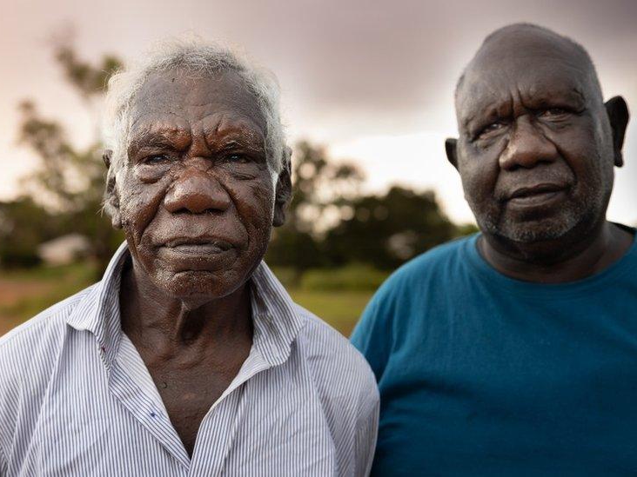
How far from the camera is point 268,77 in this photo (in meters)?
2.38

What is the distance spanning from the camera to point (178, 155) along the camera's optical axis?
2163 mm

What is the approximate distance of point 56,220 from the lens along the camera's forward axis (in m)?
21.5

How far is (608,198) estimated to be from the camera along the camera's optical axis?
110 inches

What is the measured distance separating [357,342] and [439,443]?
0.63 meters

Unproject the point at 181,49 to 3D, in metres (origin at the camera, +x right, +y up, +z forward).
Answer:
(-0.44, 0.61, 2.28)

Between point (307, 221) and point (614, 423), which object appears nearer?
point (614, 423)

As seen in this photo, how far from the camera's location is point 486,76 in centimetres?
276

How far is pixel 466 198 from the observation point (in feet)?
9.37

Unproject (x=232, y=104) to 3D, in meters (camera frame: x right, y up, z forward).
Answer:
(-0.26, 0.41, 2.18)

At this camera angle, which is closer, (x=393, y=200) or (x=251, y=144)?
(x=251, y=144)

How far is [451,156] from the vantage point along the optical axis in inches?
123

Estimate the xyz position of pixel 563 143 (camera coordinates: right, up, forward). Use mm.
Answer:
(931, 361, 2613)

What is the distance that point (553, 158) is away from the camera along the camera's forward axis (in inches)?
103

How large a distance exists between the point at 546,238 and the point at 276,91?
3.86 feet

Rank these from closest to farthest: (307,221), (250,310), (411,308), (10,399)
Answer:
(10,399), (250,310), (411,308), (307,221)

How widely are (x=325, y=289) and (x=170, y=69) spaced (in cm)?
1884

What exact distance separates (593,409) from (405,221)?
20.4m

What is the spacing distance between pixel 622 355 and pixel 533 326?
1.13 ft

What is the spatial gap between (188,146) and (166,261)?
1.16 ft

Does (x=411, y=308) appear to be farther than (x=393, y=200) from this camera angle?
No

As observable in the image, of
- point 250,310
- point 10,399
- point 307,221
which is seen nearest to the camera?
point 10,399

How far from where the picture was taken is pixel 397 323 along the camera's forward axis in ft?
9.88
